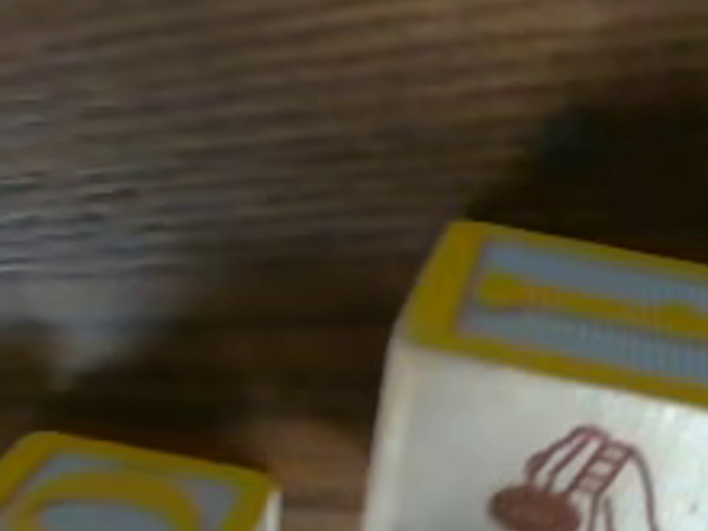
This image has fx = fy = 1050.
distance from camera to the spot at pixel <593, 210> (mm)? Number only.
97
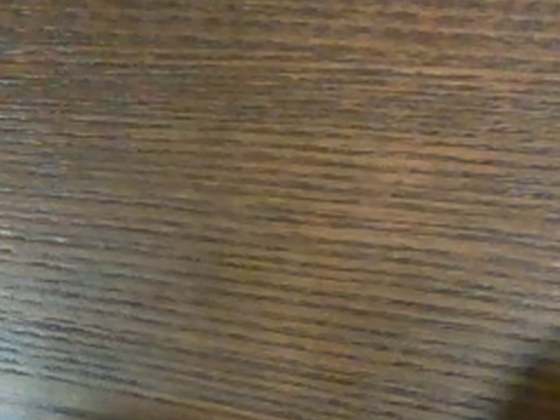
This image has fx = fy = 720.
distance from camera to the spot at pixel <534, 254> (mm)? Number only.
103
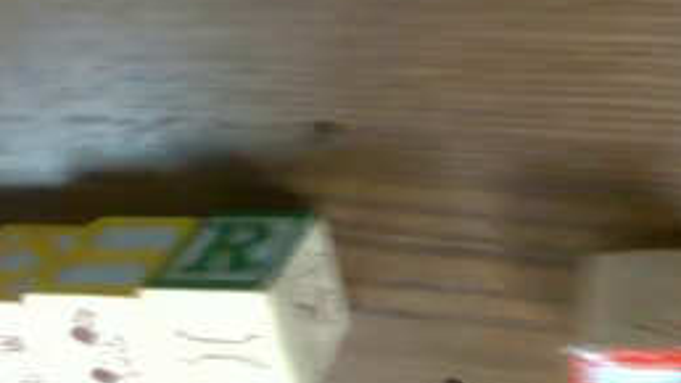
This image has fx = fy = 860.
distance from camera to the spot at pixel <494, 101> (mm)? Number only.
165
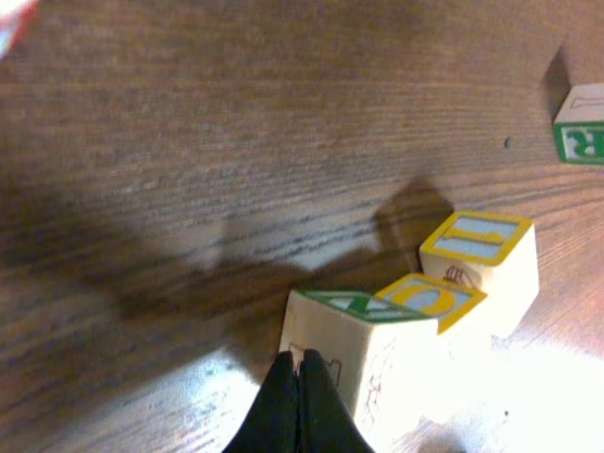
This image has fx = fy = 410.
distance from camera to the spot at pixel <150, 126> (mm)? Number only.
83
